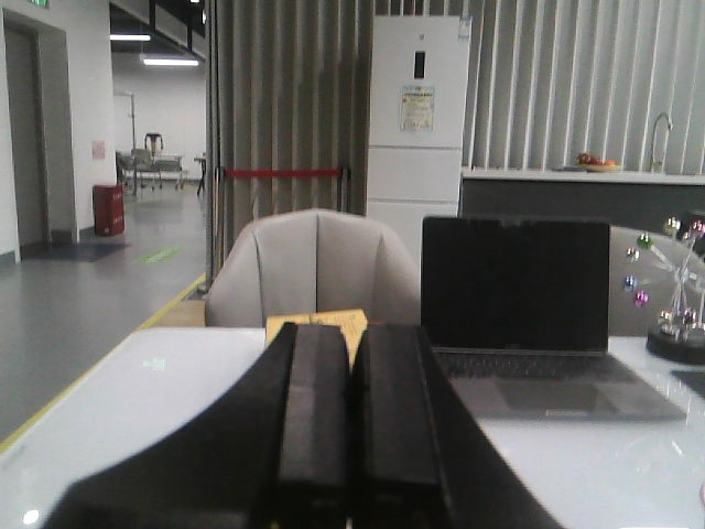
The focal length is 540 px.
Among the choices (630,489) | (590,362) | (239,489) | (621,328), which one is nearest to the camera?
(239,489)

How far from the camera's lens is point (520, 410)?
2.147 ft

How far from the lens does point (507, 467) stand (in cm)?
7.4

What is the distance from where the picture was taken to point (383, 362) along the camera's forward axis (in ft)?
0.331

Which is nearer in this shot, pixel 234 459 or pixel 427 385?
pixel 234 459

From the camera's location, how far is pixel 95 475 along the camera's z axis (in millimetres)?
67

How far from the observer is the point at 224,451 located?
7.3 cm

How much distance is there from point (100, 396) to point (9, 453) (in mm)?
133

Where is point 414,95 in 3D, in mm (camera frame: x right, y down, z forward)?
(368, -868, 3248)

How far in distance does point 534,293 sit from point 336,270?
1.658 feet

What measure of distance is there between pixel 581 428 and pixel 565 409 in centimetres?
3.2

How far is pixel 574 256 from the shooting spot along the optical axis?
2.806 ft

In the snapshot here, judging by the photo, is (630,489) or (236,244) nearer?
(630,489)

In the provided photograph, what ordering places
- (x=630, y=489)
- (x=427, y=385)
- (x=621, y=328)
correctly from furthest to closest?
(x=621, y=328)
(x=630, y=489)
(x=427, y=385)

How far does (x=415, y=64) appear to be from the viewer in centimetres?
321.0

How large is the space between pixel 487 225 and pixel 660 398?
32.8 cm

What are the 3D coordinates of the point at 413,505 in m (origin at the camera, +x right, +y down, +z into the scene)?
(0.008, 0.033, 0.069)

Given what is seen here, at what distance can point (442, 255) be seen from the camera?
0.851m

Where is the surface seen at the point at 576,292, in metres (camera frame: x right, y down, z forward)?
(0.352, 0.083, 0.857)

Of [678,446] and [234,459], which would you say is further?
[678,446]

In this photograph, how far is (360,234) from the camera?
48.78 inches

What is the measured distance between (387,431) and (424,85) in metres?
3.319
